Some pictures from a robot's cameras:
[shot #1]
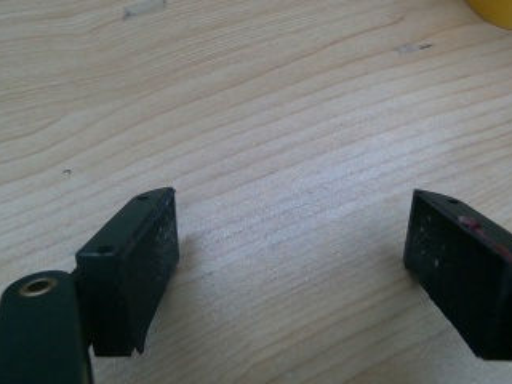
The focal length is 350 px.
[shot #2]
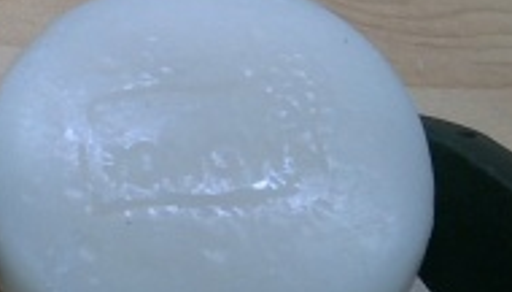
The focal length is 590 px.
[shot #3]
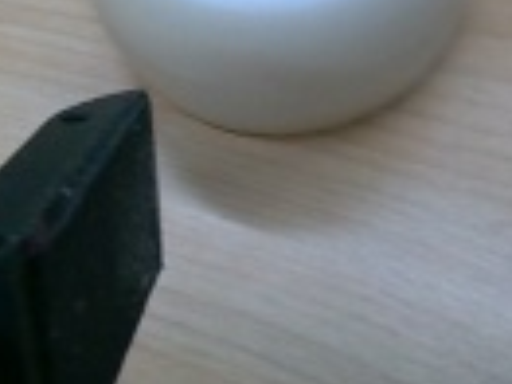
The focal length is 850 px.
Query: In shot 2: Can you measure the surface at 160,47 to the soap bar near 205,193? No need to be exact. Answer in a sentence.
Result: They're about 2 cm apart.
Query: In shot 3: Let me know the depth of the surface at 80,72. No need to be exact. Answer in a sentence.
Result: It's about 16 cm away.
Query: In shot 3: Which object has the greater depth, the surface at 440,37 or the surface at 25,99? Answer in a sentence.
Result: That would be the surface at 25,99.
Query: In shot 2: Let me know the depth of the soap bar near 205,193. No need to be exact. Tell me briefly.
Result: Depth: 7 cm.
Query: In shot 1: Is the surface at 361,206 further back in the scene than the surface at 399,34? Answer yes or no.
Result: No
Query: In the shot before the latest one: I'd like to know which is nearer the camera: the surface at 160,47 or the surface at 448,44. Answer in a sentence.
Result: That's the surface at 160,47.
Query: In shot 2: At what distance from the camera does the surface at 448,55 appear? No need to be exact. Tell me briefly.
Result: 14 cm from the camera.
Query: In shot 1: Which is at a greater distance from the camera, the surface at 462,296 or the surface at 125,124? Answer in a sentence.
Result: The surface at 125,124 is the more distant one.
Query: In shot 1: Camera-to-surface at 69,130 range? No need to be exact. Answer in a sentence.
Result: It's roughly 13 cm from the lens.
